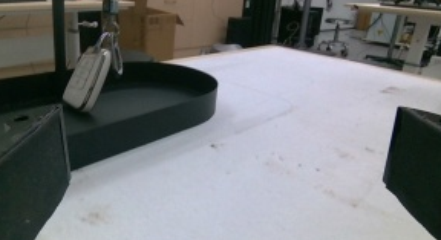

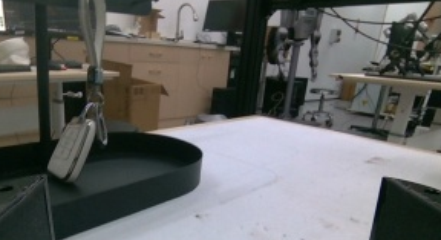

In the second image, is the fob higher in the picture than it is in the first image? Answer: no
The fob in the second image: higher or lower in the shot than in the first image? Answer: lower
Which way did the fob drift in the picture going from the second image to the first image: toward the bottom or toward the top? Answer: toward the top
